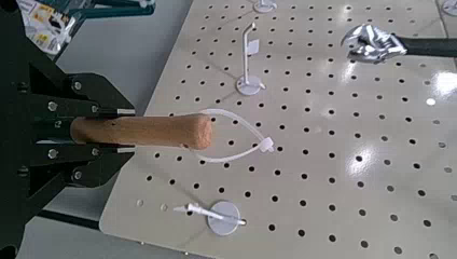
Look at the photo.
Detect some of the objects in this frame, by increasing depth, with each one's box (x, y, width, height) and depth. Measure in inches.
white pegboard hook: [174, 201, 73, 35]; 9.4 in
white pegboard: [100, 0, 357, 259]; 10.0 in
white pegboard hook: [236, 23, 29, 73]; 12.4 in

